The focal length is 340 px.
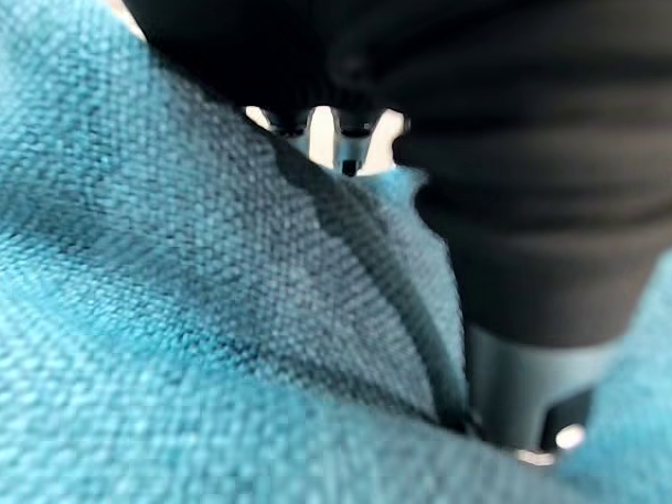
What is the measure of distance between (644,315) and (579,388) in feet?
0.235

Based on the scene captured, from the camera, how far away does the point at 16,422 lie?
49mm

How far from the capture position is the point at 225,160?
0.311 ft

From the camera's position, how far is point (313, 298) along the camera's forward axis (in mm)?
88

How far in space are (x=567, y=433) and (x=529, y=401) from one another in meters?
0.014

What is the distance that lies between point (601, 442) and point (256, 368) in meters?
0.099

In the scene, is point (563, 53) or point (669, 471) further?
point (669, 471)

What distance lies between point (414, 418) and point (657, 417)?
0.250ft

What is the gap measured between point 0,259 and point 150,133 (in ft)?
0.142

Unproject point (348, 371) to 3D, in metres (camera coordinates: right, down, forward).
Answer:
(0.003, 0.029, 0.082)

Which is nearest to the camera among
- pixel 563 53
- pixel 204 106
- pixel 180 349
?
pixel 563 53

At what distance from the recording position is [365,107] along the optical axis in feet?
0.319

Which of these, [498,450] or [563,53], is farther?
[498,450]

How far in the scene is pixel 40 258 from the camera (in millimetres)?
80

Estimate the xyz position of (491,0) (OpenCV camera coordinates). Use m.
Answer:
(0.019, -0.030, 0.042)

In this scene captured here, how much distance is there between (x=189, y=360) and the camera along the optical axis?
0.069 meters

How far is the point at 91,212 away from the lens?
86 mm

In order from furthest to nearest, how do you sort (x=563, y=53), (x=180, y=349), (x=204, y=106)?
(x=204, y=106) → (x=180, y=349) → (x=563, y=53)

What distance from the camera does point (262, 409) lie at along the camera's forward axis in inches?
2.44

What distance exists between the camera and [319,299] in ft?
0.289

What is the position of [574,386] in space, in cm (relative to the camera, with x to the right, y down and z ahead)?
(4.7, 2.7, 6.6)

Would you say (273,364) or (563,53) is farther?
(273,364)
